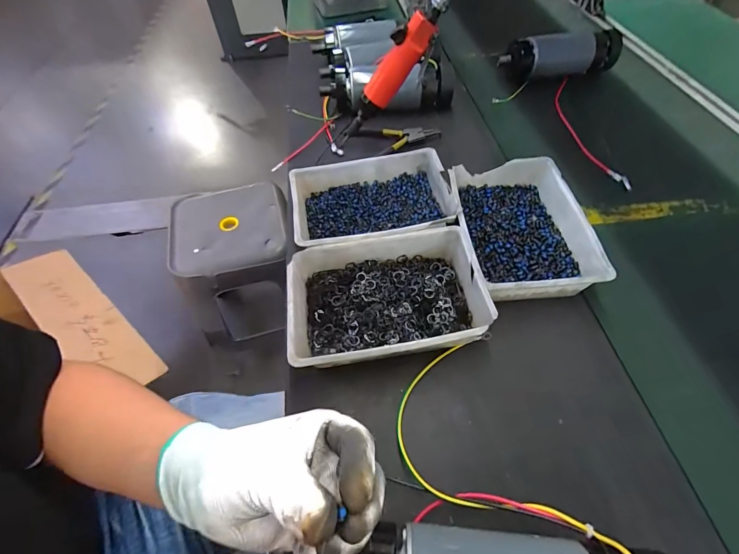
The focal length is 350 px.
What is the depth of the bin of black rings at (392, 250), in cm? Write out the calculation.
Edge pixels: (287, 327), (491, 296)
Physical size ≈ 22.7 cm
Size in the image = √((491 - 287)² + (327 - 296)²) = 206 px
Depth = focal length · physical size / size in the image = 350 · 22.7 / 206 = 38.6 cm
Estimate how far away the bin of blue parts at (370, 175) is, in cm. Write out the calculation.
Edge pixels: (292, 211), (448, 185)
Physical size ≈ 21.3 cm
Size in the image = √((448 - 292)² + (211 - 185)²) = 158 px
Depth = focal length · physical size / size in the image = 350 · 21.3 / 158 = 47.2 cm
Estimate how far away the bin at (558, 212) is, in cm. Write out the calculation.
Edge pixels: (509, 160), (568, 297)
Physical size ≈ 18.4 cm
Size in the image = √((568 - 509)² + (297 - 160)²) = 149 px
Depth = focal length · physical size / size in the image = 350 · 18.4 / 149 = 43.2 cm
